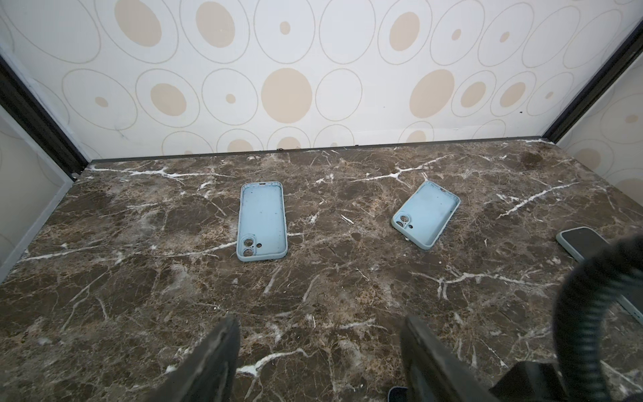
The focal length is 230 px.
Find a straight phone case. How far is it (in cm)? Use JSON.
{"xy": [261, 222], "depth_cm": 37.3}
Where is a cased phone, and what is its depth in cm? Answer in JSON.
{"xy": [580, 244], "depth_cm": 37.8}
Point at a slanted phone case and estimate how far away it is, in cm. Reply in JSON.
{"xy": [426, 214], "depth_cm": 40.9}
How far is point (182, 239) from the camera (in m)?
0.348
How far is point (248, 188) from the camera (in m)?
0.421
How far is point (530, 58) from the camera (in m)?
0.500
